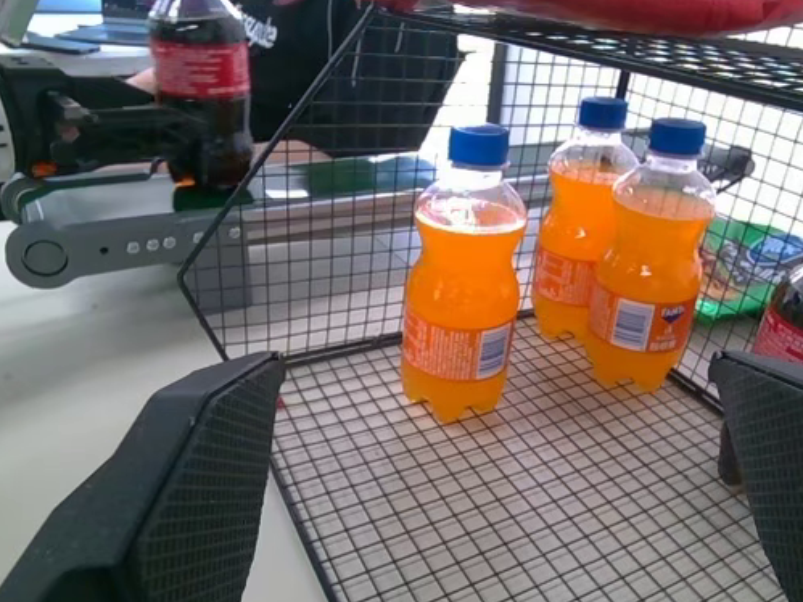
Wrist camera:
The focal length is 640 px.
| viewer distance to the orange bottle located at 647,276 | 14 in |
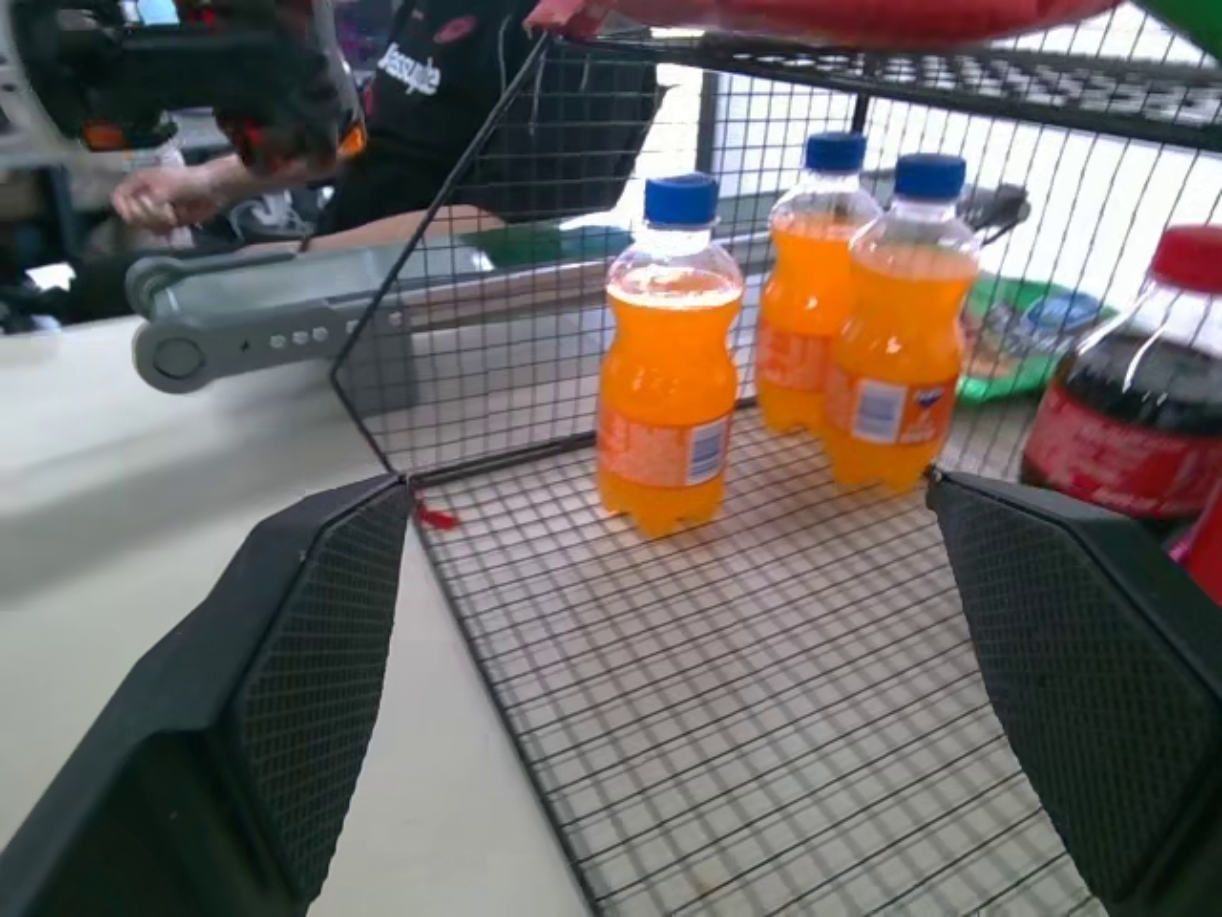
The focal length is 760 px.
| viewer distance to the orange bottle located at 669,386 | 12 in |
